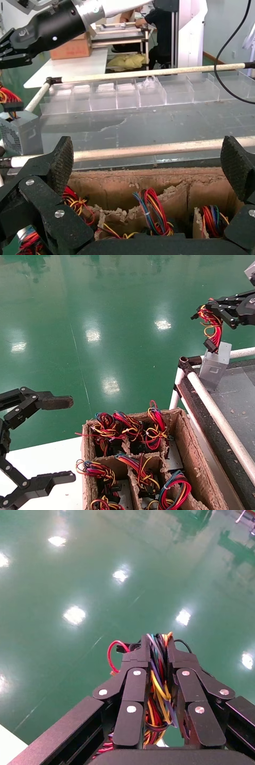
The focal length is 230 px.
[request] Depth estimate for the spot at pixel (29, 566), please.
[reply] Somewhere near 179 centimeters.
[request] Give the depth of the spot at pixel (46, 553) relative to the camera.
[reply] Estimated at 197 centimeters.
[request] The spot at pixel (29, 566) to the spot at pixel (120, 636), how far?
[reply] roughly 88 centimeters
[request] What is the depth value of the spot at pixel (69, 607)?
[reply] Roughly 165 centimeters from the viewpoint.
